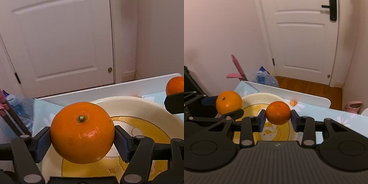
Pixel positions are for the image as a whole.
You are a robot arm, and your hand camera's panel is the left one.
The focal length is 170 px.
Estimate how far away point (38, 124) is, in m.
0.230
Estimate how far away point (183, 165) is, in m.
0.063
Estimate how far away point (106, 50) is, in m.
1.220
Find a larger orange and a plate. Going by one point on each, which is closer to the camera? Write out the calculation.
Larger orange: at (82, 135), depth ≈ 12.1 cm
Plate: at (160, 113), depth ≈ 23.3 cm
Comparison: 12.1 < 23.3
Closer: larger orange
